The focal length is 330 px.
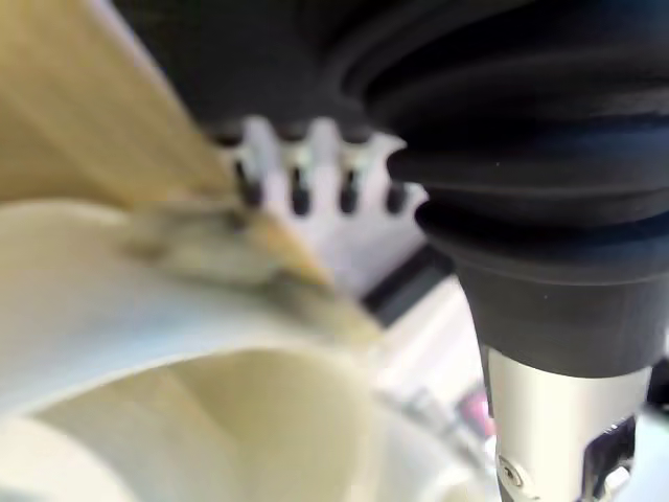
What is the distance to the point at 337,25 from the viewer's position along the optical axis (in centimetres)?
6.3

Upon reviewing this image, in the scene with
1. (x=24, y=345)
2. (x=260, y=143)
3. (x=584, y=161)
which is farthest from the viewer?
(x=260, y=143)

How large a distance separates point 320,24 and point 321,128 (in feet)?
0.41

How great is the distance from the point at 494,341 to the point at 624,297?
0.108 feet

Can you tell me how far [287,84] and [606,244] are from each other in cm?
8.0

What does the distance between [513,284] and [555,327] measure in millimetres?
15

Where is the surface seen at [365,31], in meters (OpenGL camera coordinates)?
(0.004, 0.043, -0.060)

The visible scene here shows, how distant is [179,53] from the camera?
78 millimetres

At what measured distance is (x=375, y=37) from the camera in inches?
2.41

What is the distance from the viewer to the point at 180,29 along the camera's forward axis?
2.84 inches

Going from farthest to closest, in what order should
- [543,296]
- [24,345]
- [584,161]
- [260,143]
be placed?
1. [260,143]
2. [24,345]
3. [543,296]
4. [584,161]

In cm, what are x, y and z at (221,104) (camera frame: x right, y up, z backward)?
(-3.4, 4.7, -9.3)

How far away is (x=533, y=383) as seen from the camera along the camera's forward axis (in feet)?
0.31

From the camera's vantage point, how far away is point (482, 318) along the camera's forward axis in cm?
9.5

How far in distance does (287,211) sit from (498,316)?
0.492 ft

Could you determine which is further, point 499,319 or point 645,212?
point 499,319

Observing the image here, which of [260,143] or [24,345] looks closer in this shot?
[24,345]

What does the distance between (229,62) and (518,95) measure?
0.07m

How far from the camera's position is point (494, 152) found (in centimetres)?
6.0

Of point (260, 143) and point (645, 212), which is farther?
point (260, 143)

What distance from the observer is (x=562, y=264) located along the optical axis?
0.211ft

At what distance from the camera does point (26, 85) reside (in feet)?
0.45

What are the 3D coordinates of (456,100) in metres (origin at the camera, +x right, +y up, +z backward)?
(0.022, 0.032, -0.063)
